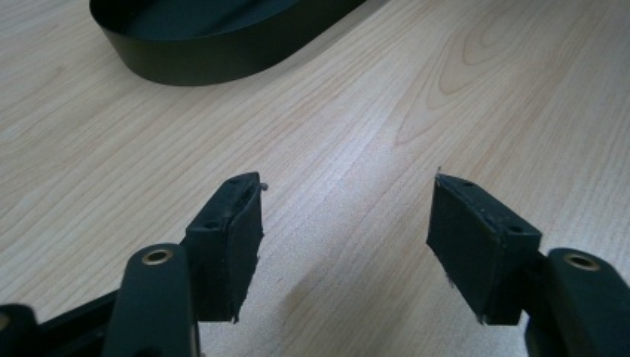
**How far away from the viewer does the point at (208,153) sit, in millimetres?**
166

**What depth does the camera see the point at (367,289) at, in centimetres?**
12.1

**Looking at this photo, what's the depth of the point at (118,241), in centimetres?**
14.0

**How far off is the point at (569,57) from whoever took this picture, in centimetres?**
18.5

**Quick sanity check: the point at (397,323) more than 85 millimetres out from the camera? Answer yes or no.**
yes

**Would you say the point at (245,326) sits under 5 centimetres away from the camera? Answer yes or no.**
no

